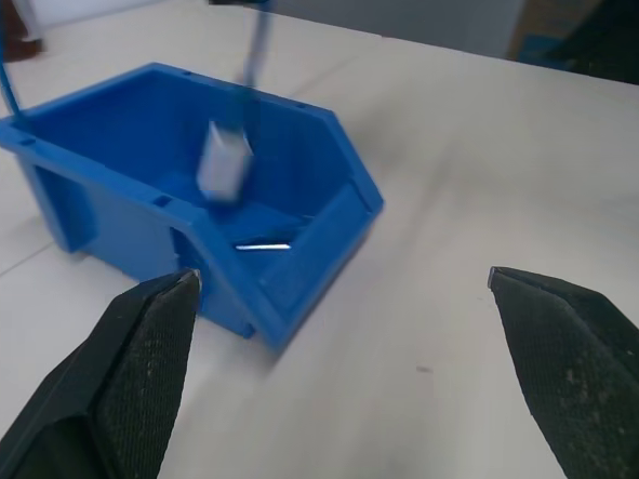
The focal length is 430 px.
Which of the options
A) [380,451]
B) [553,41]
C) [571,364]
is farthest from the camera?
[553,41]

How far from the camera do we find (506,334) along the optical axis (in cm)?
9.6

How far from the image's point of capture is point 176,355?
85 mm

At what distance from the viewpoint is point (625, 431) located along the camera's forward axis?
0.061m

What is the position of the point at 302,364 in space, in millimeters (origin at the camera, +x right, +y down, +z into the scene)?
(-9, 62, 210)

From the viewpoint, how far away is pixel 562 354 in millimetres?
76

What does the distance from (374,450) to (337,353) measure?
51 mm

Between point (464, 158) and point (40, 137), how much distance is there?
31.9cm

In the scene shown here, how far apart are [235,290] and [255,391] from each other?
5.3 centimetres

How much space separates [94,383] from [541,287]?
0.080 m

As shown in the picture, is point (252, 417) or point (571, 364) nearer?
point (571, 364)

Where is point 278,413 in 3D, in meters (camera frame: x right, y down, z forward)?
(-0.019, 0.078, 0.190)

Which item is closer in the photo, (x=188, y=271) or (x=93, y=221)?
(x=188, y=271)

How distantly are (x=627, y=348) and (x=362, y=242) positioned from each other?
0.711 feet

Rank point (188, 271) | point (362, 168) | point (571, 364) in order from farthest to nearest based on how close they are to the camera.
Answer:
point (362, 168)
point (188, 271)
point (571, 364)

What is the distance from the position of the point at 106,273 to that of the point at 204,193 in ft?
0.254

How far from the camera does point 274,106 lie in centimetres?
25.7

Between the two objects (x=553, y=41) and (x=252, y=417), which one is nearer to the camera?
(x=252, y=417)

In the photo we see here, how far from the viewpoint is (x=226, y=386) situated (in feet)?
0.656

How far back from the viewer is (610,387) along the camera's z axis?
0.065 metres

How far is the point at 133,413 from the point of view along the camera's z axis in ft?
0.212

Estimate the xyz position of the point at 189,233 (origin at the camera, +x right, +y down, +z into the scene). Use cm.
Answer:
(-5.2, -0.3, 17.1)

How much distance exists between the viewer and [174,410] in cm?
8.2
